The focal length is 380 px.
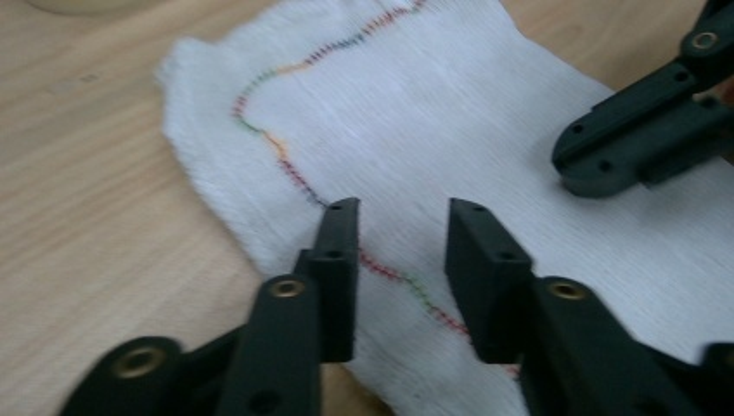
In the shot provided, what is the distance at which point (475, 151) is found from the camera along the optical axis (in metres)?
0.14

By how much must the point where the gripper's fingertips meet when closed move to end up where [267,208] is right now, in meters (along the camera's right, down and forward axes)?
(-0.042, -0.007, 0.007)

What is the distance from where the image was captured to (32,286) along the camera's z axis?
107 millimetres

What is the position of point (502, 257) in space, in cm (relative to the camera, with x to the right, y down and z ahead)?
(2.5, 0.9, 7.0)

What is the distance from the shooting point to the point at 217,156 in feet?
0.41

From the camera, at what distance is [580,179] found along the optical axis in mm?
114

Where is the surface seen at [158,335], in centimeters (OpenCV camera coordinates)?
(-5.8, 3.5, 10.3)

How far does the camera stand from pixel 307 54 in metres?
0.15

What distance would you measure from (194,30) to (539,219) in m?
0.16

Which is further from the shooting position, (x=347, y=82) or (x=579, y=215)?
(x=347, y=82)

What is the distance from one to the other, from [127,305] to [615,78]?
203 mm

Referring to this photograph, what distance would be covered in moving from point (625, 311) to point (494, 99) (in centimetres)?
8.6

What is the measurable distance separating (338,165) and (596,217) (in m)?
0.09

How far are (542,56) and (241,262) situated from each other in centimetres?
14.8

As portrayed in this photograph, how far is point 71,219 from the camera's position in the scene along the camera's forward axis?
11.7 cm

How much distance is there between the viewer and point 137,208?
0.393ft

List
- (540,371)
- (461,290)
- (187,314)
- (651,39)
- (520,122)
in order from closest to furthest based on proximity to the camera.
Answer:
(540,371) < (461,290) < (187,314) < (520,122) < (651,39)

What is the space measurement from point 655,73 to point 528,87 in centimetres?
4.9

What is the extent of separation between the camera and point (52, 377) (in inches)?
3.80

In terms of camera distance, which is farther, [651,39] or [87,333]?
[651,39]

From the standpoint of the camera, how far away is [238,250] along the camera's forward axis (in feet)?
0.38

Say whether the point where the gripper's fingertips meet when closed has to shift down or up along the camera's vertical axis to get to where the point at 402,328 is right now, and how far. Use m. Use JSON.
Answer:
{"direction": "down", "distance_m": 0.026}

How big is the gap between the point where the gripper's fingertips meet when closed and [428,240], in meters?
0.01

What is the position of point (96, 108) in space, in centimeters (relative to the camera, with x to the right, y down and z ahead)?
(-10.0, -3.7, 13.7)

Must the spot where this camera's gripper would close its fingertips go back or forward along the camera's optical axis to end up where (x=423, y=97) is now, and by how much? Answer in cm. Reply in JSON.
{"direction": "forward", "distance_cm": 3.0}

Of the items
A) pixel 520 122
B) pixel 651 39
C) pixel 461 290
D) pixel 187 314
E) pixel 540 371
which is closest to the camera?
pixel 540 371

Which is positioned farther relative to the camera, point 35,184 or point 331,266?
point 35,184
